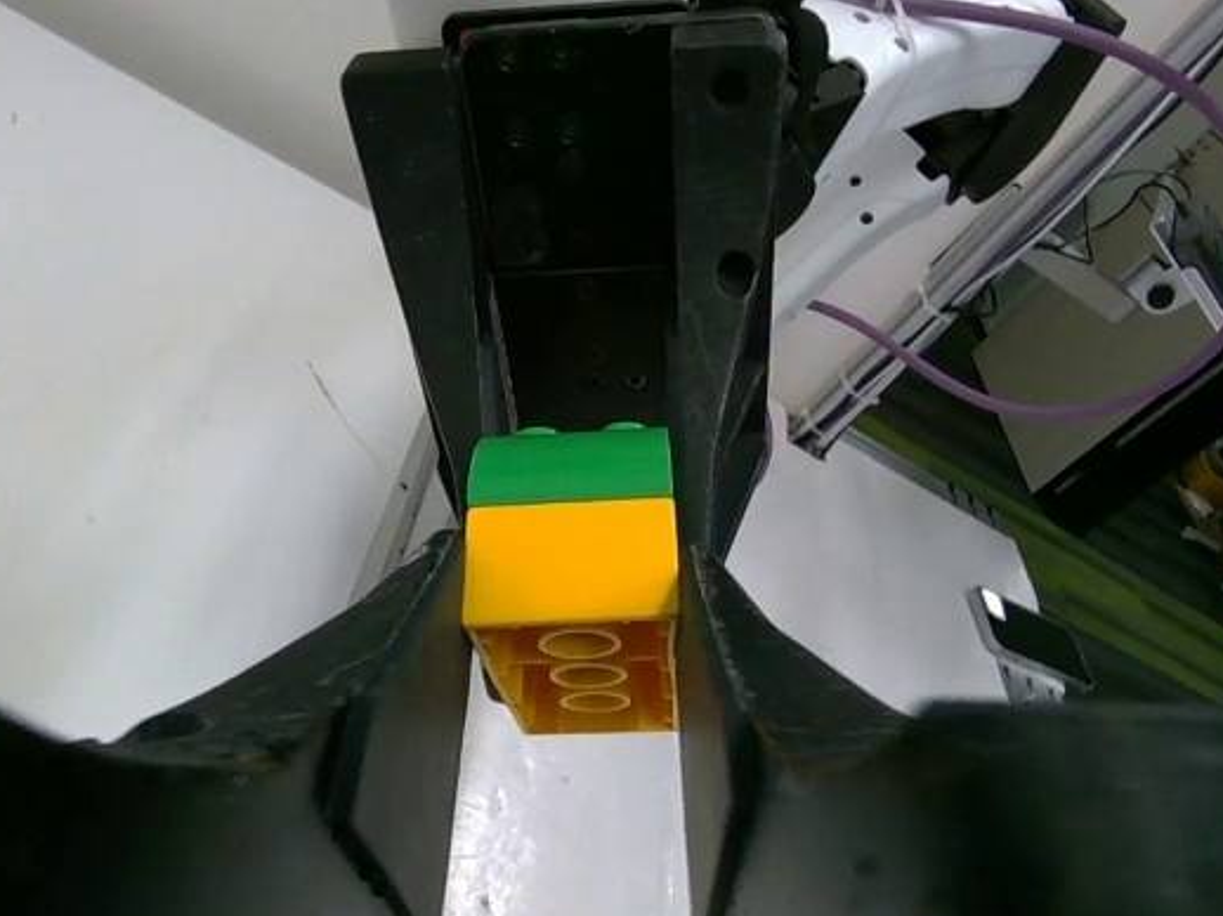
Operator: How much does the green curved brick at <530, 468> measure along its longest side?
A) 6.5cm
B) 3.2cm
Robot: B
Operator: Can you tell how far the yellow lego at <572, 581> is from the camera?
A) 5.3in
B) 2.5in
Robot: A
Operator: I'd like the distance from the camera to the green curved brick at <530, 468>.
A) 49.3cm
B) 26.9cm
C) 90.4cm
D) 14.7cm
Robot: D
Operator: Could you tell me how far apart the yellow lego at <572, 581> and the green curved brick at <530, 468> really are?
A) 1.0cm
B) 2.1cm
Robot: B
